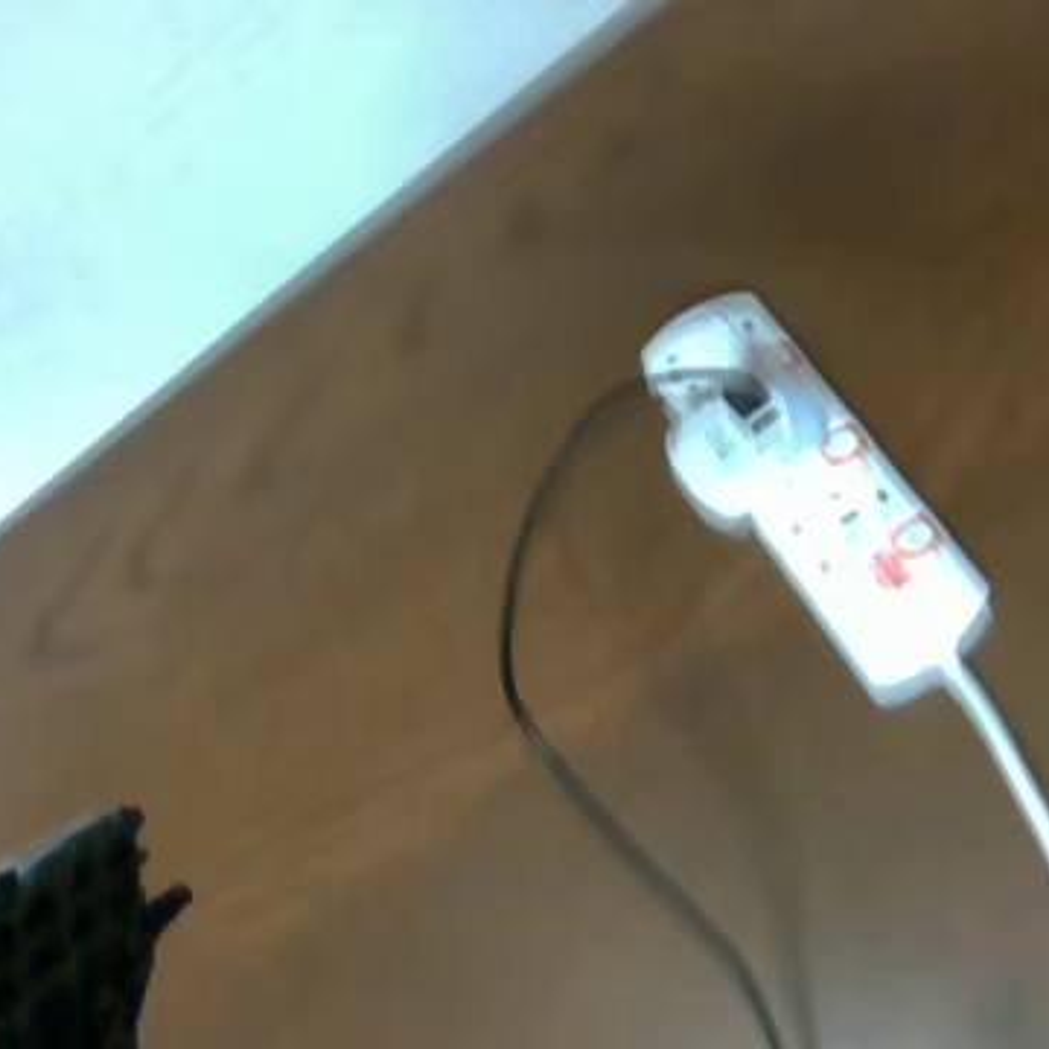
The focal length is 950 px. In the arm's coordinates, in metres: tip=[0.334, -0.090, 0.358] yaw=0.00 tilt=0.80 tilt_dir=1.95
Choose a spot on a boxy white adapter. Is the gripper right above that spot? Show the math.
Boxy white adapter: at (785, 476)
Where the gripper would land: (871, 826)
Offset right in the image ≈ -0.025 m
Offset up in the image ≈ 0.157 m
Image right, in the arm's axes = (cos(yaw), sin(yaw)) = (cos(0.00), sin(0.00)) = (1.000, 0.000)
Image up, in the arm's axes = (-sin(yaw), cos(yaw)) = (0.000, 1.000)
Move = offset right × image right + offset up × image up = -0.025 × (1.000, 0.000) + 0.157 × (0.000, 1.000) = (-0.025, 0.157) m
New position = tip + move = (0.334, -0.090) + (-0.025, 0.157) = (0.309, 0.067) m
Distance to move = √((-0.025)² + 0.157²) = 0.159 m
Lined up (within 0.02 m)? 0.159 ≥ 0.02, so no
